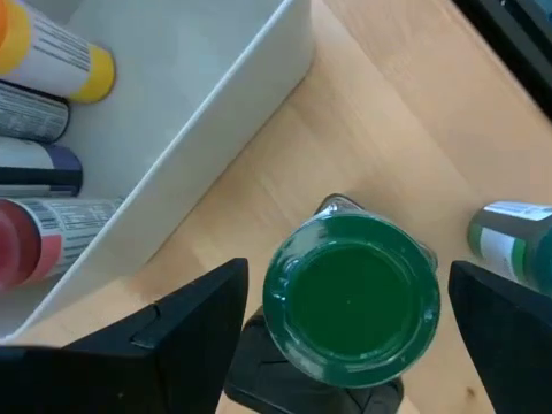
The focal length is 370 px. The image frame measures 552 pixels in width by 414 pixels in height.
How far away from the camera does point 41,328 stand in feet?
0.79

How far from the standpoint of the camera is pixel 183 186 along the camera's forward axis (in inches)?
6.59

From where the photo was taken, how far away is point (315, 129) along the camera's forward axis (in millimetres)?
197

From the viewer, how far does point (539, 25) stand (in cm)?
16.8

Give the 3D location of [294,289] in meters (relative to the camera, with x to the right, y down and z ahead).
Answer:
(0.005, 0.021, 0.093)

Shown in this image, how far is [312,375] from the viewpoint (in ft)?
0.30

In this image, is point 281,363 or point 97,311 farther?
point 97,311

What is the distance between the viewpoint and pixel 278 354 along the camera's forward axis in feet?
0.39

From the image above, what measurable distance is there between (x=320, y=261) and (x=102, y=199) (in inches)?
6.18

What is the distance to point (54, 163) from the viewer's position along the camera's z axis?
205mm

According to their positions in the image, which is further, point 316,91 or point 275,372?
point 316,91

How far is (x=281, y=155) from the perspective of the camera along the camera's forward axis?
0.661 feet

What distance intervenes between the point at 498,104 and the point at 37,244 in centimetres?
21.6

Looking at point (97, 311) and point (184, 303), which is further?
point (97, 311)

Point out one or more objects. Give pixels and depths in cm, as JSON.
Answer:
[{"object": "upright green-capped jar", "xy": [351, 300], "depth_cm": 9.0}]

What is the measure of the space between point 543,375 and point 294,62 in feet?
0.47

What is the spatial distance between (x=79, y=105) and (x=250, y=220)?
4.67 inches

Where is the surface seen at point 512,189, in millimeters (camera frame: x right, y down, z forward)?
(118, -9, 175)
